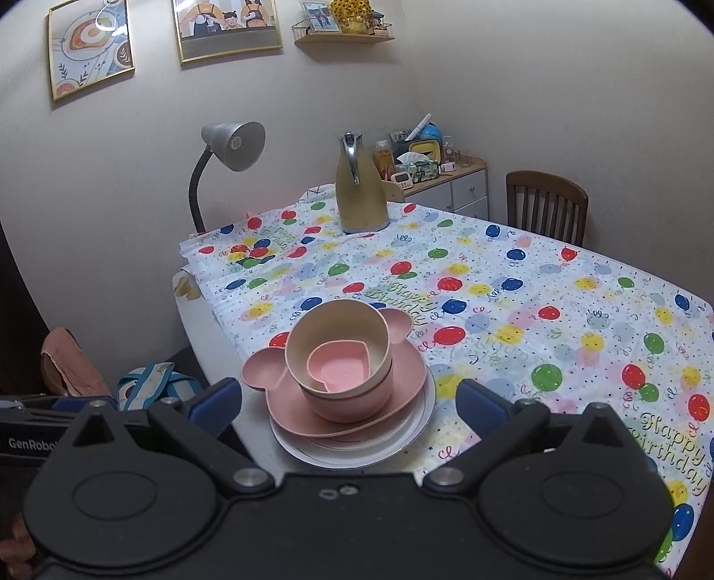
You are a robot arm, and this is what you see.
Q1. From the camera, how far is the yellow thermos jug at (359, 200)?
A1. That's 86.7 cm.

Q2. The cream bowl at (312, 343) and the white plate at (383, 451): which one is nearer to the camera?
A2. Going with the white plate.

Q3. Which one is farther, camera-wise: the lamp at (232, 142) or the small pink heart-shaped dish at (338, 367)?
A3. Probably the lamp.

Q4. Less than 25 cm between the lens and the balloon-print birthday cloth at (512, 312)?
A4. No.

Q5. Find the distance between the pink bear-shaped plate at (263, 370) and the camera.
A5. I'd say 42.8 cm.

